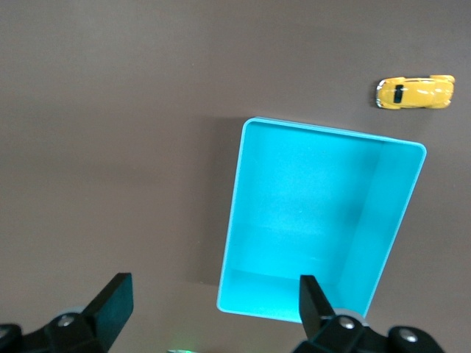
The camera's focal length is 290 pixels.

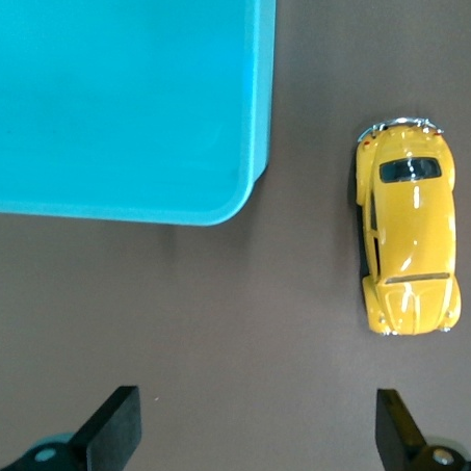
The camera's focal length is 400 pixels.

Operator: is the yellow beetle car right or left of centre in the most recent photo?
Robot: Right
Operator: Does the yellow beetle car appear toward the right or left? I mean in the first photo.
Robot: Right
